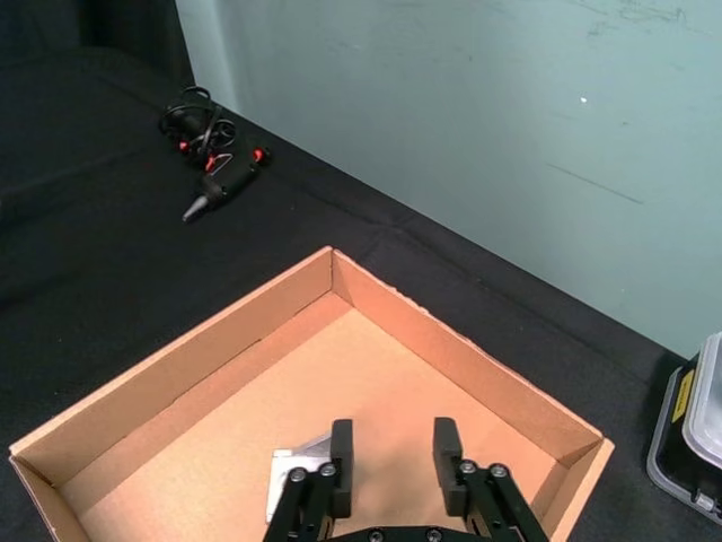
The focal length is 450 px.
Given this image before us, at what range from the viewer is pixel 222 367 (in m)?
0.276

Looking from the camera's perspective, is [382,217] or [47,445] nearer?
[47,445]

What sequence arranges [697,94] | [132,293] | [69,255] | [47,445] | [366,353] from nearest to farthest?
1. [47,445]
2. [366,353]
3. [132,293]
4. [69,255]
5. [697,94]

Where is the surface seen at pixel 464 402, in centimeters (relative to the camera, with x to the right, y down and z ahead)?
(6.4, 8.0, 27.1)

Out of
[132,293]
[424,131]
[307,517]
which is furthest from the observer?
[424,131]

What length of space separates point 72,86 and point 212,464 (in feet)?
1.752

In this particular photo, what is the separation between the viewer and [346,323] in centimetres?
30.8

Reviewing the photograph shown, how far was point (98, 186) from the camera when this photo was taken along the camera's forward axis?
15.83 inches

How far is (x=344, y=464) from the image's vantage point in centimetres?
13.9

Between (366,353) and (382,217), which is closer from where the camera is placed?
(366,353)

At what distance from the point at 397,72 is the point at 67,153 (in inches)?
18.29

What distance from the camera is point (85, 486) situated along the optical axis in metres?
0.223

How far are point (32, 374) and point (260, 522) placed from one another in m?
0.169

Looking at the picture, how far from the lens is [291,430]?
0.250m

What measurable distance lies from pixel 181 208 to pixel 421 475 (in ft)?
0.962

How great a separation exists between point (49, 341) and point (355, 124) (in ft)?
2.078

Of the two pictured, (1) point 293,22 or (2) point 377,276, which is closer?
(2) point 377,276

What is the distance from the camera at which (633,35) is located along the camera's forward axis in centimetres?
45.6

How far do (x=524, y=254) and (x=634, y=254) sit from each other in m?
0.158

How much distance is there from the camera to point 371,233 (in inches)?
14.93

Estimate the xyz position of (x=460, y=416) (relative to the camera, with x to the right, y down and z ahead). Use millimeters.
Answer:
(60, 86, 264)

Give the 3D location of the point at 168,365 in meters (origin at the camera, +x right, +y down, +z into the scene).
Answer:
(-0.104, 0.051, 0.241)

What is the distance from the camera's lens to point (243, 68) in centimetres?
94.8
